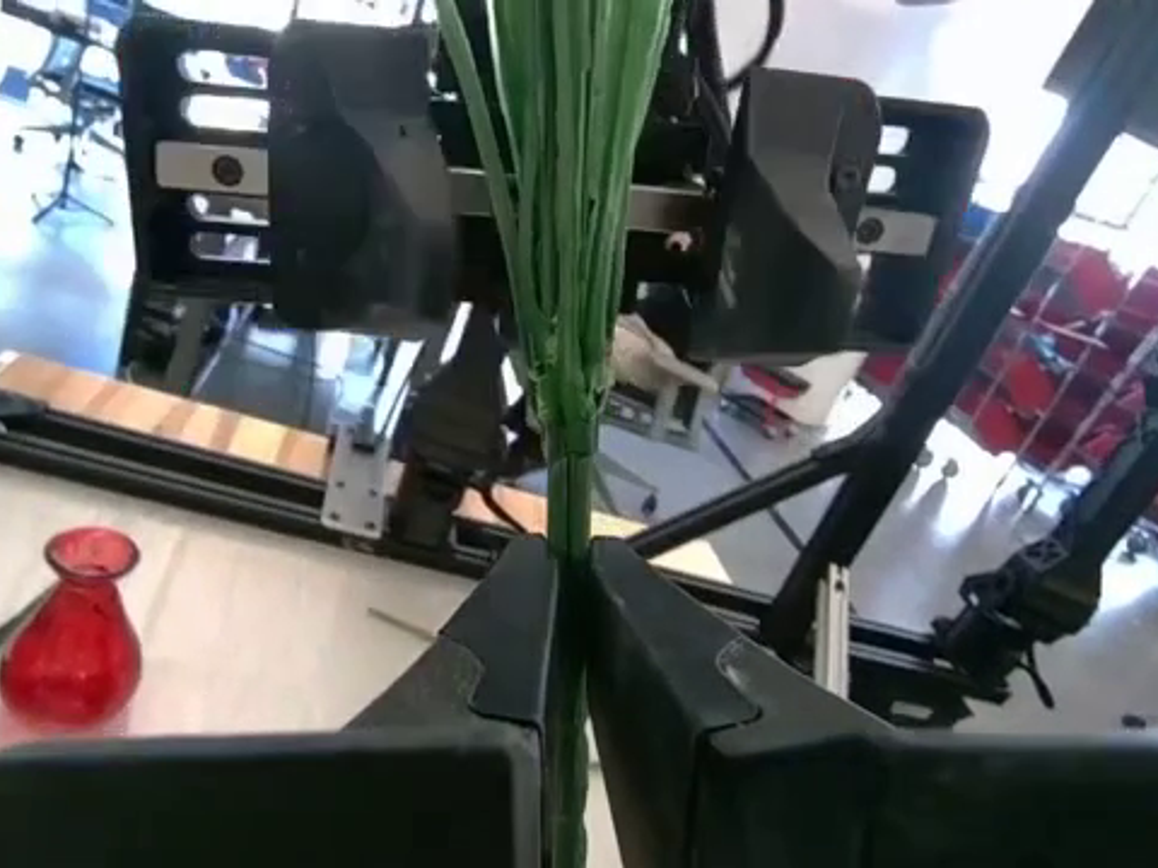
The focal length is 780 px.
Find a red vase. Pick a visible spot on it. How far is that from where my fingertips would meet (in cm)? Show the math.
Where the fingertips would meet: at (569, 578), depth ≈ 11.0 cm
Red vase: at (68, 676), depth ≈ 39.7 cm
Forward = object depth − fingertip depth = 39.7 − 11.0 = 28.7 cm
Right of the fingertips ≈ -22.9 cm
Down from the fingertips ≈ 10.1 cm
Straight-line distance = √(forward² + right² + down²) = √(28.7² + (-22.9)² + 10.1²) = 38.1 cm
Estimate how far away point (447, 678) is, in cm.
6.7
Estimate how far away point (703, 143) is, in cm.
18.0
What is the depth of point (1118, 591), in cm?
385.4
